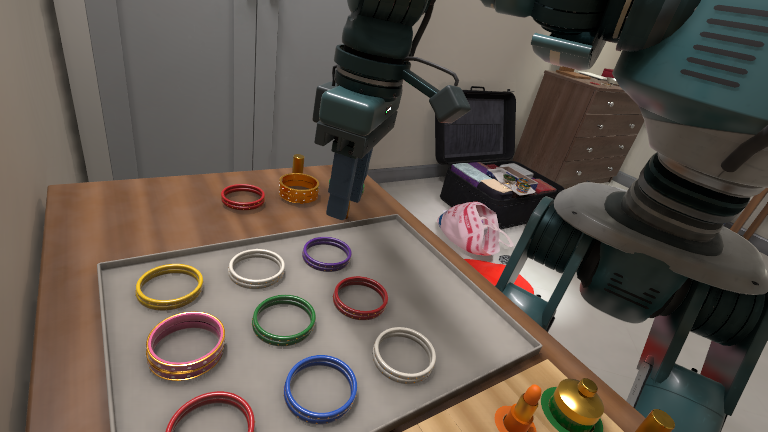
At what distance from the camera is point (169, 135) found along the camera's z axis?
1341 mm

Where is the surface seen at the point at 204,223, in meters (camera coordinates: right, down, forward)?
(-0.259, 0.011, 0.582)

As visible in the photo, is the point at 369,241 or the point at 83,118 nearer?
the point at 369,241

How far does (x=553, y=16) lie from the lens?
481mm

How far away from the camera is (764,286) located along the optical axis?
1.820 feet

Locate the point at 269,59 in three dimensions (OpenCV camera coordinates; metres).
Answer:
(-0.391, -0.534, 1.379)

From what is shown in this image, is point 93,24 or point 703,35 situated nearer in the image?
point 703,35

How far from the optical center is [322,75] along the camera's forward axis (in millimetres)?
1519

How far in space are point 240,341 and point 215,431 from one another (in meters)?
0.095

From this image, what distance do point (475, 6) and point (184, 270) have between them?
2409 millimetres

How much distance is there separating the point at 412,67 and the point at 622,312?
1.983 meters

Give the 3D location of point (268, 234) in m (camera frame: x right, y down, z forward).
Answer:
(-0.168, 0.027, 0.588)

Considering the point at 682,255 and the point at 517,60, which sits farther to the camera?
the point at 517,60

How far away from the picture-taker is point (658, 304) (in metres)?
0.612

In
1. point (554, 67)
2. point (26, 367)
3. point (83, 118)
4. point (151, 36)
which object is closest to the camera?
point (26, 367)

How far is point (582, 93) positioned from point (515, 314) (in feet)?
8.838

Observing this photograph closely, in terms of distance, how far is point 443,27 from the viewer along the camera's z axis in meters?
2.318

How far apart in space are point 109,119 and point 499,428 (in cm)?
135.8

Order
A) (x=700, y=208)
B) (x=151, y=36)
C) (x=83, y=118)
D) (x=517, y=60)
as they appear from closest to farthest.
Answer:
(x=700, y=208), (x=151, y=36), (x=83, y=118), (x=517, y=60)

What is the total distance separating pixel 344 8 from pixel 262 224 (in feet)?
3.664

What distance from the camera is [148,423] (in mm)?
327

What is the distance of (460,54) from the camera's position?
2.483 m

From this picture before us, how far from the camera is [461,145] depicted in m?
2.680
